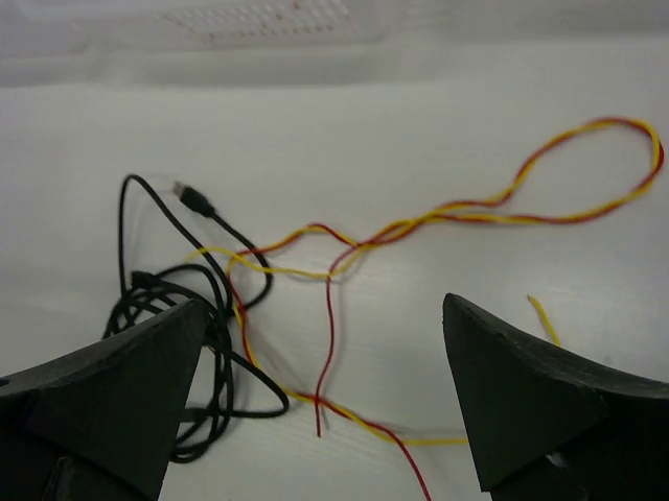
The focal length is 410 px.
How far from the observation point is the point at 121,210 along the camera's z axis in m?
0.397

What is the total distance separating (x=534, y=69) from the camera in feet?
0.996

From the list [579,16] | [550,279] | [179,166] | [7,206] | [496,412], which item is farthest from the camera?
[7,206]

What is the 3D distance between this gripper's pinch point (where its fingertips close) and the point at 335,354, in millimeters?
174

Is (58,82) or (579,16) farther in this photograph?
(58,82)

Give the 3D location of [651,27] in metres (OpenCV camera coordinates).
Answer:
(0.218, -0.156, 0.283)

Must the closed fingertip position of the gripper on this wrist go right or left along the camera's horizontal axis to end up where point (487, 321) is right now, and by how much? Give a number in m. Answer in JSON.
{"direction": "right", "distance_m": 0.047}

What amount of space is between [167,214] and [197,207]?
0.026 meters

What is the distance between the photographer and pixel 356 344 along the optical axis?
310 mm

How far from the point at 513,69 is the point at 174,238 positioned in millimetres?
319

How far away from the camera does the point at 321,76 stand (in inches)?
14.22

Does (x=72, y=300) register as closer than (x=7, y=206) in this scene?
Yes

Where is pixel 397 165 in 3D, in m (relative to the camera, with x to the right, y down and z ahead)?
(0.048, -0.069, 0.324)

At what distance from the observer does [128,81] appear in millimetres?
437

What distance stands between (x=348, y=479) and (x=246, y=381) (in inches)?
4.25

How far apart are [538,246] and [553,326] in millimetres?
54

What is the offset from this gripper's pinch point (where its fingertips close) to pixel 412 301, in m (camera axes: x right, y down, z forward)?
(0.061, 0.016, 0.153)

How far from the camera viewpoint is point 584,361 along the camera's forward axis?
0.285ft

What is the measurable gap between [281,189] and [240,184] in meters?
0.041

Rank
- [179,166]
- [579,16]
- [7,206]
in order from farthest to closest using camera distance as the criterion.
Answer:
[7,206] → [179,166] → [579,16]

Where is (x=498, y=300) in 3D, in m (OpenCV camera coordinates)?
(0.111, 0.032, 0.284)

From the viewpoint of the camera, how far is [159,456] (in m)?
0.110

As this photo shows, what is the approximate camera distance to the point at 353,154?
33.8 centimetres

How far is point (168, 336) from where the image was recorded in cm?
11.7

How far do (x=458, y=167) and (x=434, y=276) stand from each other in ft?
0.275

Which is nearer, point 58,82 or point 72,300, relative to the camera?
point 72,300

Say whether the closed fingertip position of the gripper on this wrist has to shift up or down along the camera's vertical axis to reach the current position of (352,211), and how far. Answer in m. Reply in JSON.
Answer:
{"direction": "up", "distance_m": 0.053}
